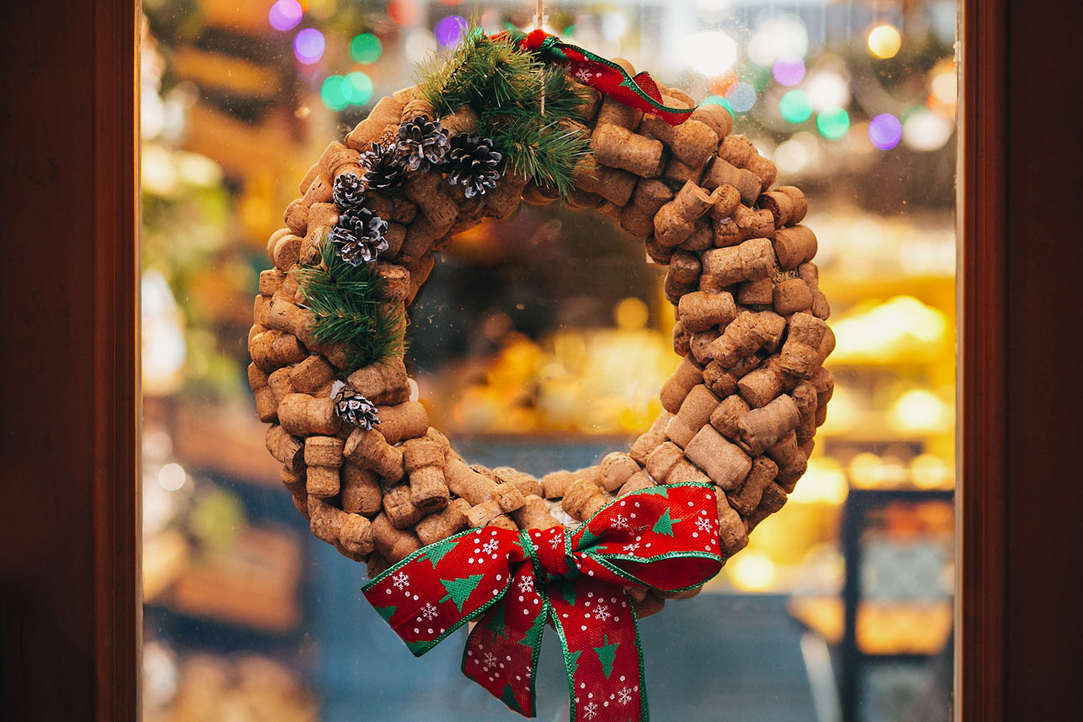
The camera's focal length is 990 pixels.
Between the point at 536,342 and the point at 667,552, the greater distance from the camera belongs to the point at 536,342.
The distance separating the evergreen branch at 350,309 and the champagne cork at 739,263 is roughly 246 millimeters.
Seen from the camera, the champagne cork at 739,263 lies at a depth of 625 millimeters.
